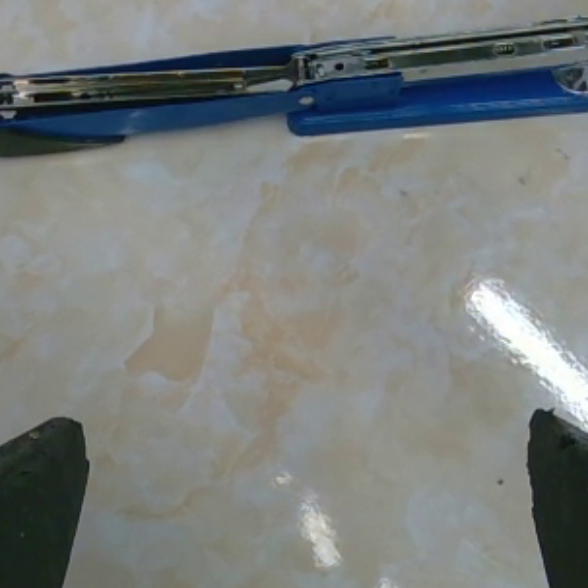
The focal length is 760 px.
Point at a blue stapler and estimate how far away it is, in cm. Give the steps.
Location: (552, 66)
Endpoints: (283, 47), (291, 129)
Size in pixels = sqrt((291 - 283)**2 + (129 - 47)**2) = 82 px
True size ~ 3.4 cm
Depth = focal length * true size / size in pixels = 760 * 3.4 / 82 = 31.5 cm
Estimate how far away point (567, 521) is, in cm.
12.3
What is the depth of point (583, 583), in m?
0.116
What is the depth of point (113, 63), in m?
0.341
